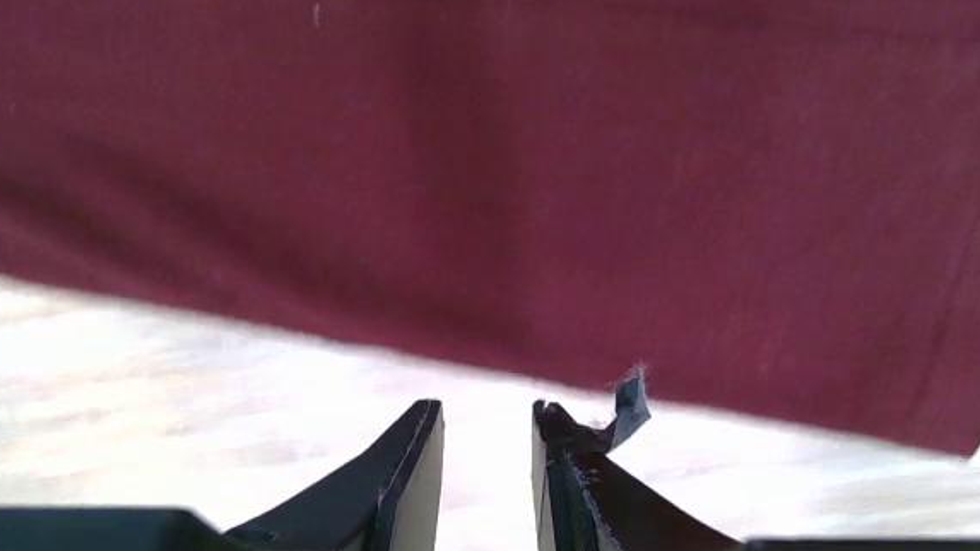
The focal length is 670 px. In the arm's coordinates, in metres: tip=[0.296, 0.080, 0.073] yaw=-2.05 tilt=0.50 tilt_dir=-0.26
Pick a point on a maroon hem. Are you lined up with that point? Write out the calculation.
Maroon hem: pixel (495, 134)
Where the gripper would land: (511, 322)
Offset right in the picture ≈ -0.005 m
Offset up in the picture ≈ 0.056 m
Picture right, in the arm's axes = (cos(yaw), sin(yaw)) = (cos(-2.05), sin(-2.05)) = (-0.461, -0.887)
Picture up, in the arm's axes = (-sin(yaw), cos(yaw)) = (0.887, -0.461)
Move = offset right × picture right + offset up × picture up = -0.005 × (-0.461, -0.887) + 0.056 × (0.887, -0.461) = (0.052, -0.021) m
New position = tip + move = (0.296, 0.080) + (0.052, -0.021) = (0.348, 0.059) m
Distance to move = √(0.052² + (-0.021)²) = 0.056 m
Lined up (within 0.02 m)? 0.056 ≥ 0.02, so no
